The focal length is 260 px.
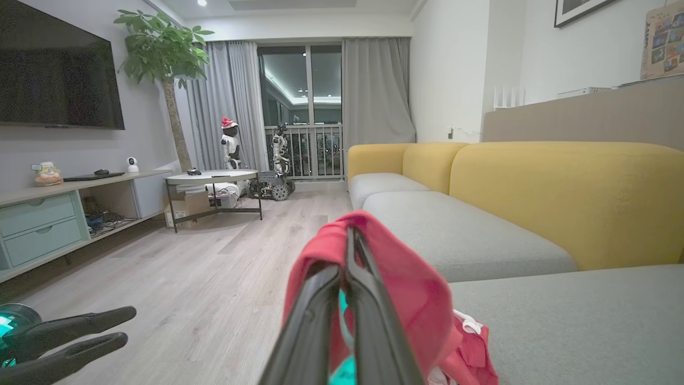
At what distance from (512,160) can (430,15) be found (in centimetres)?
263.2

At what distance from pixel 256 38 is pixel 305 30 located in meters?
0.683

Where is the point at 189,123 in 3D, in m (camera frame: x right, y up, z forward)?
(-1.946, 0.879, 3.430)

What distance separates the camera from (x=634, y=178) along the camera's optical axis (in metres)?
0.740

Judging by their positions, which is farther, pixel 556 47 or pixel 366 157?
pixel 366 157

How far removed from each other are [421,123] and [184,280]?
295.0 cm

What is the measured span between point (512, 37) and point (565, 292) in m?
2.088

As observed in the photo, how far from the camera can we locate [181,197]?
2.352m

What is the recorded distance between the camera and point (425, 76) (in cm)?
321.4

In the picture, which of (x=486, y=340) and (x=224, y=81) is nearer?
(x=486, y=340)

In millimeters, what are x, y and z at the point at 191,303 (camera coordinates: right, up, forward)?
(-696, -515, 1238)

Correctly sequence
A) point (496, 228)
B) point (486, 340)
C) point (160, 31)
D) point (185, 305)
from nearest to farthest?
1. point (486, 340)
2. point (496, 228)
3. point (185, 305)
4. point (160, 31)

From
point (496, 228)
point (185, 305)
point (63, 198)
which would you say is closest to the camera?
point (496, 228)

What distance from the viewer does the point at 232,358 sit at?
901 mm

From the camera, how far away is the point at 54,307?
122.2 centimetres

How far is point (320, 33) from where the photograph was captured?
143.76 inches

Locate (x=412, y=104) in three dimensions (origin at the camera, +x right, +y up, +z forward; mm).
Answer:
(975, 1201, 3682)

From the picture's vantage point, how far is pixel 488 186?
4.609 feet

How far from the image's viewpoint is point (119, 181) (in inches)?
78.77

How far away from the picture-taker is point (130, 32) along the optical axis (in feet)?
7.993

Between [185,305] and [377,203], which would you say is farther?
[377,203]

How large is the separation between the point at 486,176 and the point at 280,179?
2566 mm

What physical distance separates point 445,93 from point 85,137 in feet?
10.275
